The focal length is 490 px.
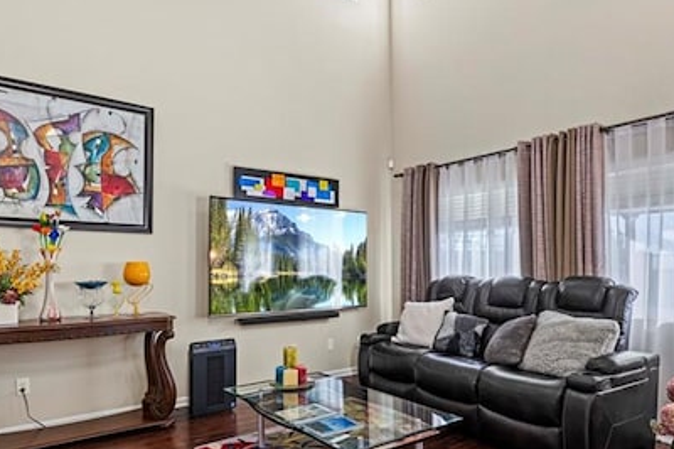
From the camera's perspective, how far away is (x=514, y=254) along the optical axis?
4.29 m

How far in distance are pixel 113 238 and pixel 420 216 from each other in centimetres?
292

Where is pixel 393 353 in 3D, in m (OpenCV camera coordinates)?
(0.45, 1.04, 3.78)

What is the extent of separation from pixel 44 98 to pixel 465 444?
3.75 metres

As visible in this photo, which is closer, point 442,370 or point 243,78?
point 442,370

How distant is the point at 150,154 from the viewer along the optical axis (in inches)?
157

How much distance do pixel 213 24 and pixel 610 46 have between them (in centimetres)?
325

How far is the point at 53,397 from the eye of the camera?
3.39 metres

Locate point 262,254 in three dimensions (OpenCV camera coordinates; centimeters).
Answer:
(-67, 28, 435)

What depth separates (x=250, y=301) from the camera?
427 centimetres

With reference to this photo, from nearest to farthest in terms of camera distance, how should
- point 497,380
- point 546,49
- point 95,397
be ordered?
point 497,380 < point 95,397 < point 546,49

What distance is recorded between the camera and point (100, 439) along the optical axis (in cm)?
317

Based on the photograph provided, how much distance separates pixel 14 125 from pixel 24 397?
1.87 meters

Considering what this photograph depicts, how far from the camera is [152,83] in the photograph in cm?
407

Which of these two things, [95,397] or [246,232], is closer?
[95,397]

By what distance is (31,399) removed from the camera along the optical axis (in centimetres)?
331

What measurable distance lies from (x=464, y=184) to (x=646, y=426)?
2.61 m

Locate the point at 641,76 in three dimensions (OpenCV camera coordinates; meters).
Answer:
(2.19, -1.04, 3.58)

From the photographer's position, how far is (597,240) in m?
3.60

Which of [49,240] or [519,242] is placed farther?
[519,242]

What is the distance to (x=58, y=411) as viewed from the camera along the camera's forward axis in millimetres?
3397

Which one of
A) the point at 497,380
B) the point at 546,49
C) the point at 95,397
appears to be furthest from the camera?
the point at 546,49

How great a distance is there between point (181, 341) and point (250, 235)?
107cm
